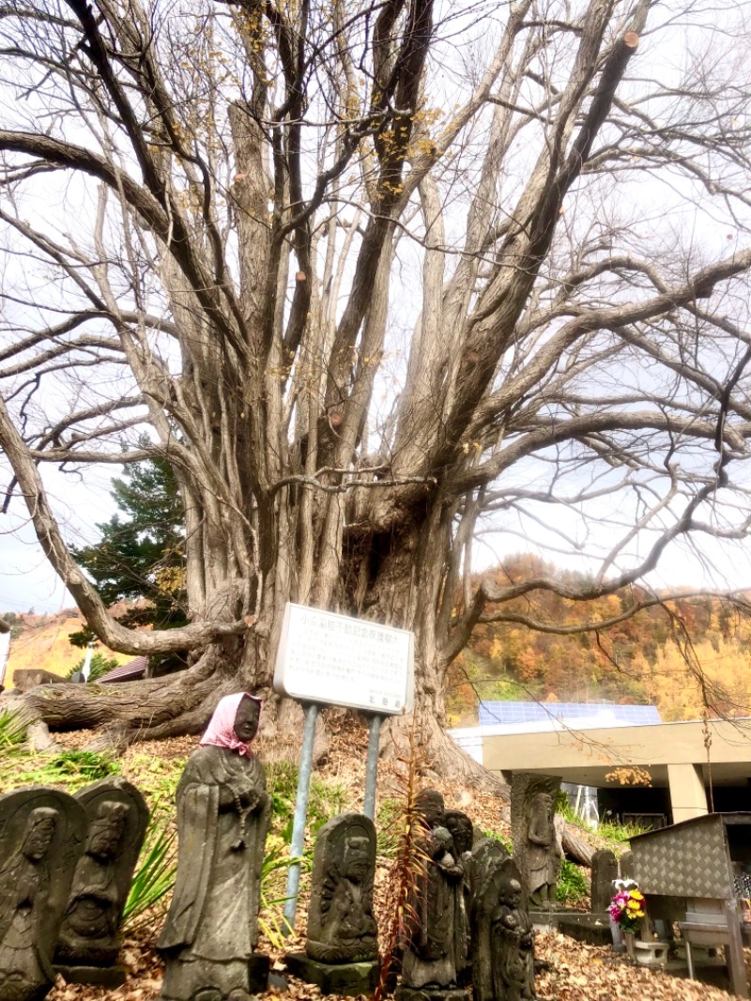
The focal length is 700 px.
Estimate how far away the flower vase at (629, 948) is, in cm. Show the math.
Endpoints: (628, 930), (634, 961)
True span ≈ 26.6 cm
Span in pixels = √((634 - 628)² + (961 - 930)²) = 32 px
Distance = focal length · true span / span in pixels = 700 · 26.6 / 32 = 581.9 cm
